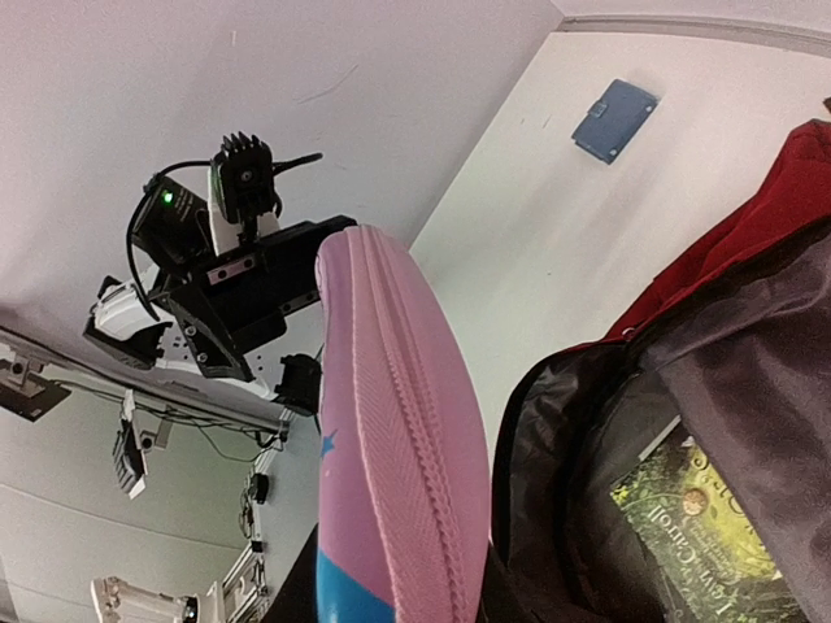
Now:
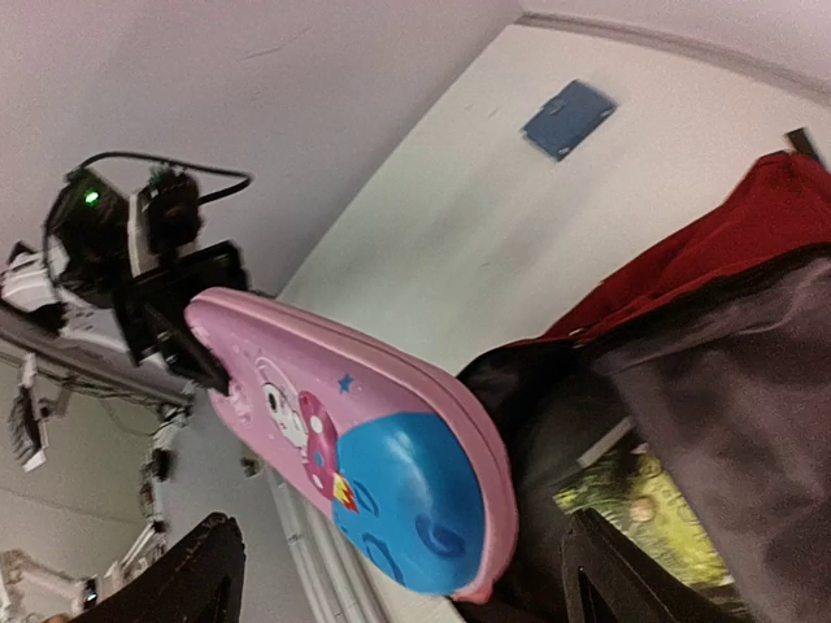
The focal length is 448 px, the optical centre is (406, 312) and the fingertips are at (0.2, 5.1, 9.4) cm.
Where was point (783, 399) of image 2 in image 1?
[820, 380]
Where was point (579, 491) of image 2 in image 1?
[631, 487]
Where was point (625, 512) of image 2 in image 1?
[676, 505]
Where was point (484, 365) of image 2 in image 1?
[545, 370]
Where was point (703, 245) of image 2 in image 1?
[740, 230]
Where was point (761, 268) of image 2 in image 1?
[778, 246]
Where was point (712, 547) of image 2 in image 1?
[760, 539]
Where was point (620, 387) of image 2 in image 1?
[665, 382]
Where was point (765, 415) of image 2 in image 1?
[803, 399]
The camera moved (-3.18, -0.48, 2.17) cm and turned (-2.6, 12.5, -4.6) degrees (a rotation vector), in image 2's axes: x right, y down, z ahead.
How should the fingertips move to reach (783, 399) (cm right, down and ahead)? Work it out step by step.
In image 1: (820, 380)
Lens distortion: significant, but it mostly cancels in the depth
With the camera's turn undone = (820, 380) rotated by (2.6, -12.5, 4.6) degrees = (661, 375)
Parallax in x = 661 − 783 = -122 px
Pixels from centre = 661 − 406 = 255 px
Depth = (focal length × move right − pixels from centre × move ahead) / parallax = (448 × (-3.18) − 255 × 2.17) / (-122) = (-1424.64 − 553.35) / (-122) = -1977.99 / (-122) = 16.2 cm
Right of the camera ≈ 18.4 cm
Down from the camera ≈ 4.2 cm
From the fingertips = (right, down, depth) − fingertips = (18.4, 4.2, 16.2) − (0.2, 5.1, 9.4) = (18.2, -0.9, 6.8) cm
Is that point where the fingertips would close? no
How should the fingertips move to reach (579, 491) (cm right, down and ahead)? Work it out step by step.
In image 1: (631, 487)
Lens distortion: too large to triangulate
Depth ≈ 25.5 cm
Right of the camera ≈ 11.0 cm
Down from the camera ≈ 11.4 cm
From the fingertips = (right, down, depth) − fingertips = (11.0, 11.4, 25.5) − (0.2, 5.1, 9.4) = (10.8, 6.3, 16.1) cm
Is that point where the fingertips would close? no
